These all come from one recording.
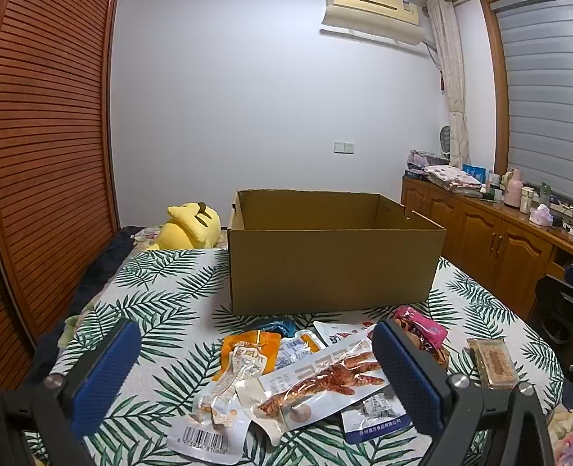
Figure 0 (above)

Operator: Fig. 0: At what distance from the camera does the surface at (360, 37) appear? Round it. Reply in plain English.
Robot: That's 1.86 metres.
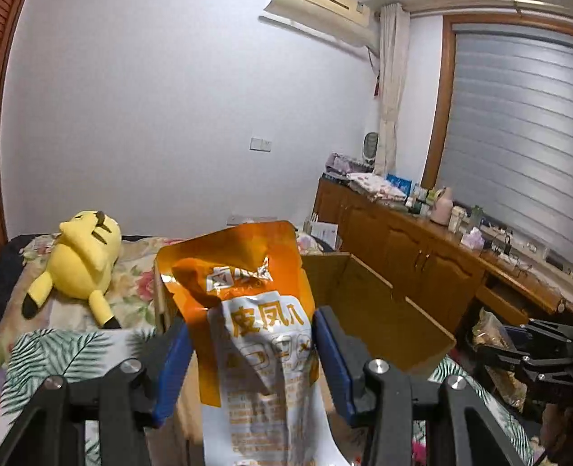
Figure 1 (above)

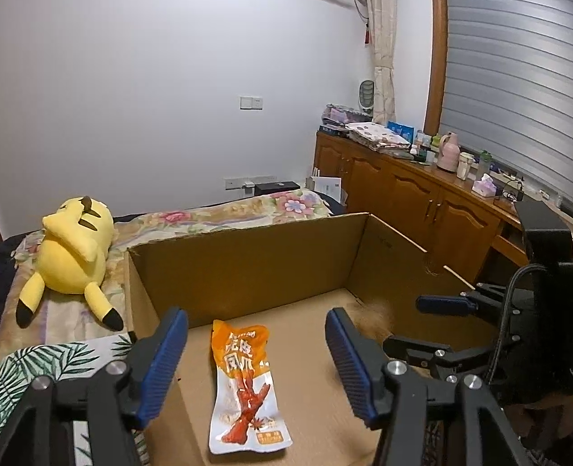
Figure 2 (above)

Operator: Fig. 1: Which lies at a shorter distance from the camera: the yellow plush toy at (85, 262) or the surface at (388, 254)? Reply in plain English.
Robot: I'd say the yellow plush toy at (85, 262).
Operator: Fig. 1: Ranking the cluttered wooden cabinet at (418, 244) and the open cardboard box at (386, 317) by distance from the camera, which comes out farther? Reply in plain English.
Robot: I'd go with the cluttered wooden cabinet.
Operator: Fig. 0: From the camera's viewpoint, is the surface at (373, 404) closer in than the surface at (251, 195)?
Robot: yes
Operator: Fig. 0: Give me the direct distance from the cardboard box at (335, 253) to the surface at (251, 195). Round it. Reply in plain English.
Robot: ~0.26 metres
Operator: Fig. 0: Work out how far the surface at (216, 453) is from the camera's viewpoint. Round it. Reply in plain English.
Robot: Roughly 0.16 metres.
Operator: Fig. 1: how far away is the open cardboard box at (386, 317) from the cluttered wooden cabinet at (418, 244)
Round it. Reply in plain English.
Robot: Estimated: 1.30 metres.
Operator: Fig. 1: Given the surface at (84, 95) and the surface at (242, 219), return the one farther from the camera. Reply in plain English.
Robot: That would be the surface at (242, 219).
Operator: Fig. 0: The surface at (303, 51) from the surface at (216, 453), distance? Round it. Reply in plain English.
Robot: Around 2.34 metres.
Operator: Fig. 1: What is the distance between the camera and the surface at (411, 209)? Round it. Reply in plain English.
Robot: Approximately 1.77 metres.
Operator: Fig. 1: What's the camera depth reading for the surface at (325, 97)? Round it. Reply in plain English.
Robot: The depth is 2.08 metres.
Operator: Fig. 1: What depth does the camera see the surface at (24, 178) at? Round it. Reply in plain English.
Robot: 1.22 metres from the camera.
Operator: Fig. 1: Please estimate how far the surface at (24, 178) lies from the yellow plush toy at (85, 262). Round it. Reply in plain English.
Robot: 1.40 metres
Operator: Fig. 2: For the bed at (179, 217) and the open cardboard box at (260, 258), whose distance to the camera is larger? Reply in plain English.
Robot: The more distant is the bed.
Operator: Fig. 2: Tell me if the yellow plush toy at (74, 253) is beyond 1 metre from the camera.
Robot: no
